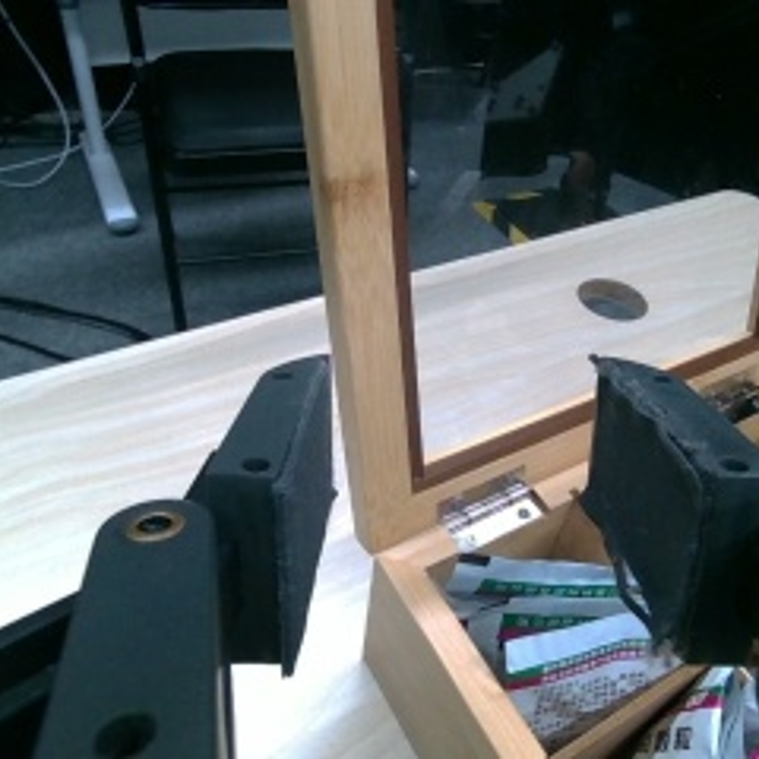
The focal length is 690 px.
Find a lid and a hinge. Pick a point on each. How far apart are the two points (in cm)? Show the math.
Lid: pixel (466, 339), depth ≈ 22.9 cm
Hinge: pixel (494, 507), depth ≈ 24.7 cm
Offset in the image plane ≈ 6.0 cm
Depth offset = 24.7 − 22.9 = 1.8 cm
Distance = √(offset in the image plane² + depth offset²) = √(6.0² + 1.8²) = 6.3 cm
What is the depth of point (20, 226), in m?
1.568
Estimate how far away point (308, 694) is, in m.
0.265
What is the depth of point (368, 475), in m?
0.218
